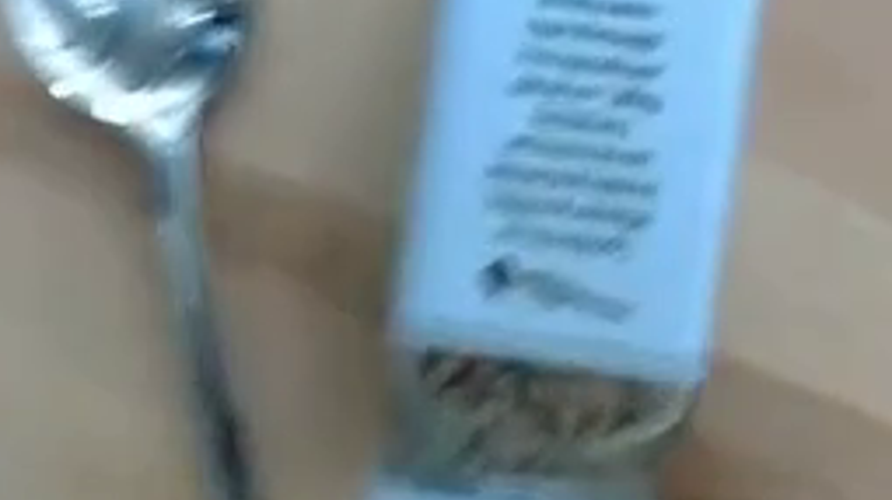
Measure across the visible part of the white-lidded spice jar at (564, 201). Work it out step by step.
True span: about 4.1 cm
Endpoints: (419, 179), (726, 226)
Span in pixels = sqrt((726 - 419)^2 + (226 - 179)^2) = 311 px
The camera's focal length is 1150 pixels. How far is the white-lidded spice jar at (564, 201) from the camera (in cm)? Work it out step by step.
Depth = focal length * true span / span in pixels = 1150 * 4.1 / 311 = 15.2 cm
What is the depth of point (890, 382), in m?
0.19
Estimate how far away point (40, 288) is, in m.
0.19
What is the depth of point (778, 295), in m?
0.19
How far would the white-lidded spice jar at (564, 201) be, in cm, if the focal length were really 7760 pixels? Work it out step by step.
Depth = focal length * true span / span in pixels = 7760 * 4.1 / 311 = 102.3 cm
